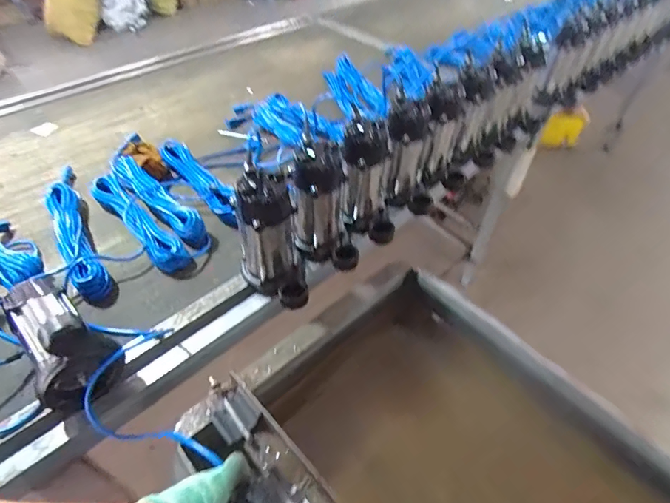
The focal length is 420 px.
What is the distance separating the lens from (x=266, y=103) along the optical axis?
1.292 metres

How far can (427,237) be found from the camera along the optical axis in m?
1.738

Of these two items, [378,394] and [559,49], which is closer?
[378,394]

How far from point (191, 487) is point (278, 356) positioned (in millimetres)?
289

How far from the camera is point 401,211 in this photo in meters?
1.034

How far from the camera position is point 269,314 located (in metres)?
0.828

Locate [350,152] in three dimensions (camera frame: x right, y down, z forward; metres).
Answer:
(0.031, -0.191, 0.816)

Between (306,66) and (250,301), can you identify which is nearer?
(250,301)

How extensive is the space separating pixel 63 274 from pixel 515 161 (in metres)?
1.357

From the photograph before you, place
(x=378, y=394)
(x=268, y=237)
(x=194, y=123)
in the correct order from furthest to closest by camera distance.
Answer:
(x=194, y=123)
(x=378, y=394)
(x=268, y=237)

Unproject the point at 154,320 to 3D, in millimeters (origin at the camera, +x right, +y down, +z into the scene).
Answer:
(-341, 131, 800)

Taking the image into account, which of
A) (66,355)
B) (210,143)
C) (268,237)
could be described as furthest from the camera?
(210,143)

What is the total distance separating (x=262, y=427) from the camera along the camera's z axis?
0.663 meters

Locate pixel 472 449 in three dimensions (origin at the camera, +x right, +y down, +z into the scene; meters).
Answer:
(0.247, 0.355, 0.759)

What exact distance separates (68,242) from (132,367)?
355 millimetres

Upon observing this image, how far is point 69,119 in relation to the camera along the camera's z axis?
1300 millimetres

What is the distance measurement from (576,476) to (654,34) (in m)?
2.023

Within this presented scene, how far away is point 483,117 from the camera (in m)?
1.095

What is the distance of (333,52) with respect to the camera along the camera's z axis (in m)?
1.734

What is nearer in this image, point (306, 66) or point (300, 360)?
point (300, 360)

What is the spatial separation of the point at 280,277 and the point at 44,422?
0.440m

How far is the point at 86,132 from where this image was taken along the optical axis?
132.1 cm

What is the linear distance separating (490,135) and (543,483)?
89.4 centimetres
